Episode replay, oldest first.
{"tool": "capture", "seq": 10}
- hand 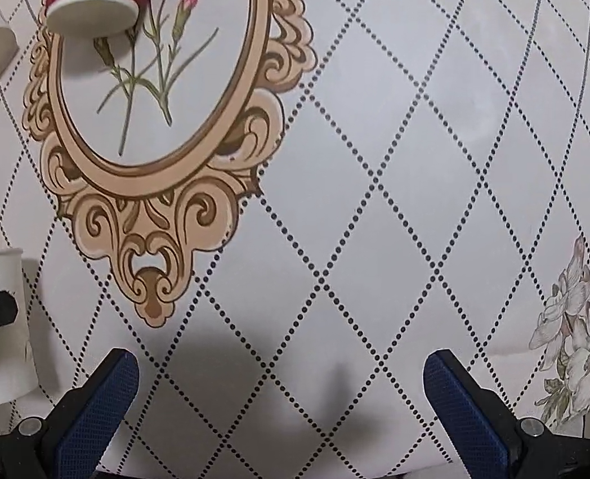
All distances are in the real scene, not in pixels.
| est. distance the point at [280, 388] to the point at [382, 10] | 251 mm. |
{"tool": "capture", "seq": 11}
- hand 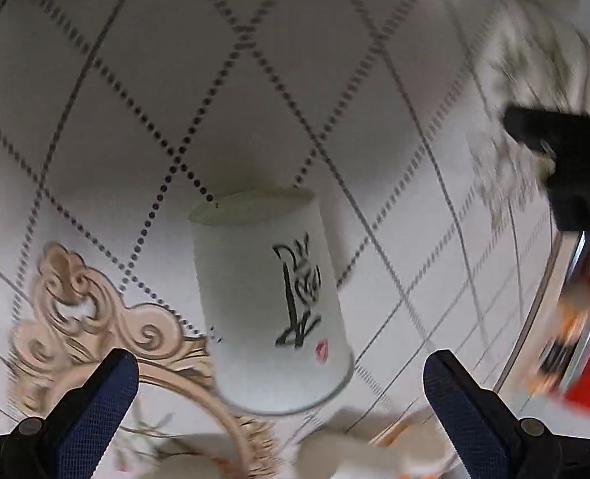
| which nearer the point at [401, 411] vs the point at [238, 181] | The point at [238, 181]. |
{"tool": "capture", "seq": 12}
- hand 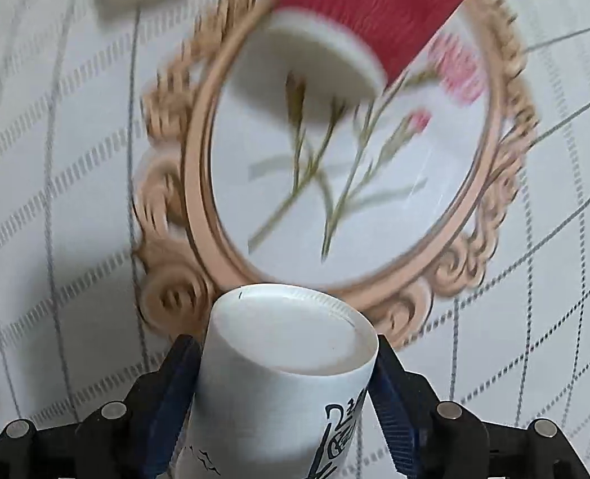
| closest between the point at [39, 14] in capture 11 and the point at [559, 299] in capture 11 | The point at [39, 14] in capture 11. |
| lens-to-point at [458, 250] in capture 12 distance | 171 mm. |
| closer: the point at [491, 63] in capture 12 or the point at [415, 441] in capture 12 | The point at [415, 441] in capture 12. |
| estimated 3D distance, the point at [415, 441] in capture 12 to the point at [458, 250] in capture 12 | 127 mm. |
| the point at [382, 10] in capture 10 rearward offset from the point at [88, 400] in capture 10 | 111 mm. |
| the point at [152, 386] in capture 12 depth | 80 mm. |
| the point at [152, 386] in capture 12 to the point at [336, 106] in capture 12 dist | 149 mm. |
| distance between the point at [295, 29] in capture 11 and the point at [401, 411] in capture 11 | 343 mm. |
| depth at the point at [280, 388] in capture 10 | 202 mm. |
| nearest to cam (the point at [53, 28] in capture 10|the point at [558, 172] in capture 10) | The point at [53, 28] in capture 10. |
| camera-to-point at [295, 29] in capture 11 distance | 142 mm. |
